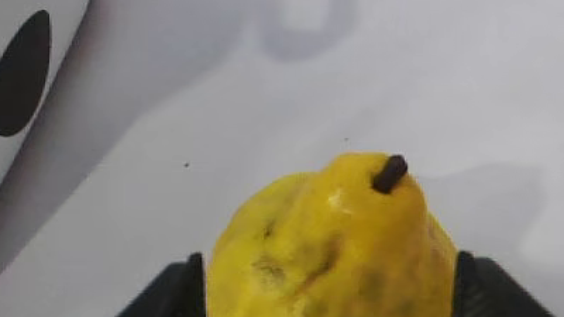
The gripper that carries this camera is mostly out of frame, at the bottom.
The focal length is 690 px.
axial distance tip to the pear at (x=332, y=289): 0.03 m
